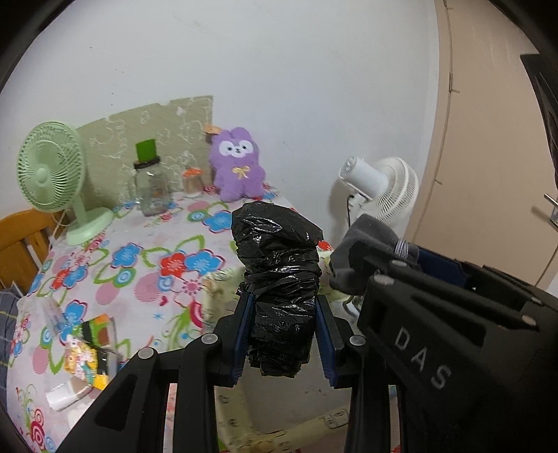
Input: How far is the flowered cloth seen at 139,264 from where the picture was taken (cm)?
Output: 32.7
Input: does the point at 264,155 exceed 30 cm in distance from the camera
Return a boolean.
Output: True
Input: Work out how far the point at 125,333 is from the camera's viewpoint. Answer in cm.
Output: 21.5
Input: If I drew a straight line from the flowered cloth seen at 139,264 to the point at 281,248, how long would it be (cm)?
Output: 32.9
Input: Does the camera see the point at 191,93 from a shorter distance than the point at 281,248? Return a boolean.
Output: False
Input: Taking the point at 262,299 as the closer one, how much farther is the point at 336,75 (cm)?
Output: 44.0
